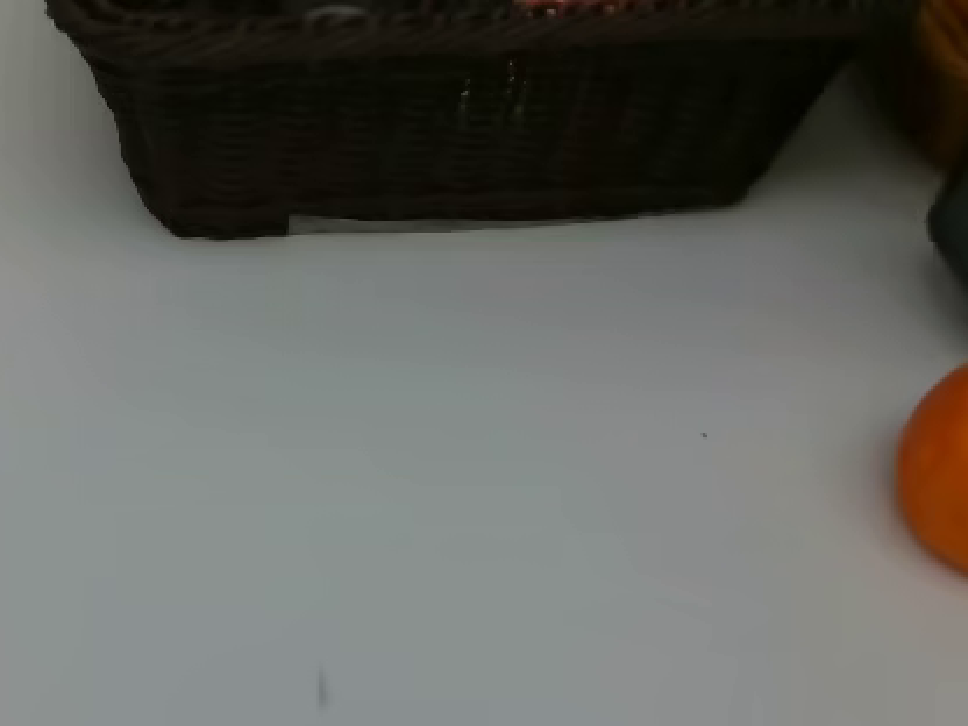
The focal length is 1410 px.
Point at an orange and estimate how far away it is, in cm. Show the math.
Position in the image: (955, 440)
Endpoints: (952, 373), (952, 564)
Size in the image = 564 - 373 = 191 px
Physical size ≈ 6.1 cm
Depth = focal length · physical size / size in the image = 1410 · 6.1 / 191 = 45.0 cm
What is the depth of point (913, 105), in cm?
56.8
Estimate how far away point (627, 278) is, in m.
0.539
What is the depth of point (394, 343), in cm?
51.4
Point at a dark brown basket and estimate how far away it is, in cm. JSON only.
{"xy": [634, 103], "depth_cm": 50.0}
